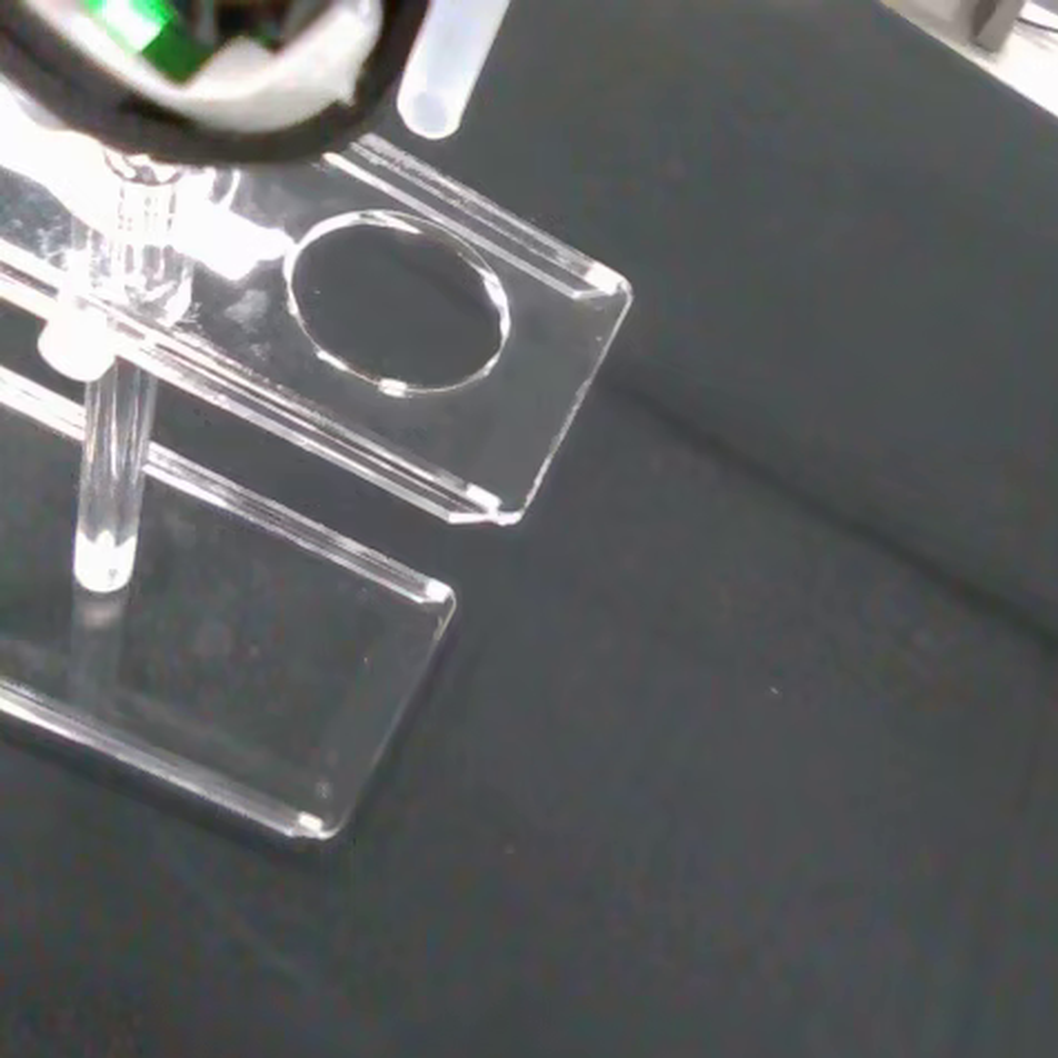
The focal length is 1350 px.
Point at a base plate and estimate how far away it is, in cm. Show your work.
Pixel: (258, 661)
Opposite edges: (99, 752), (231, 483)
Apparent span = sqrt((231 - 99)^2 + (752 - 483)^2) = 300 px
Physical span: about 9.9 cm
Depth = focal length * physical span / apparent span = 1350 * 9.9 / 300 = 44.5 cm
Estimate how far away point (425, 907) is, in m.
0.417
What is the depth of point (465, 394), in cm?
28.5
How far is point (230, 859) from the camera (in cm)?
40.1
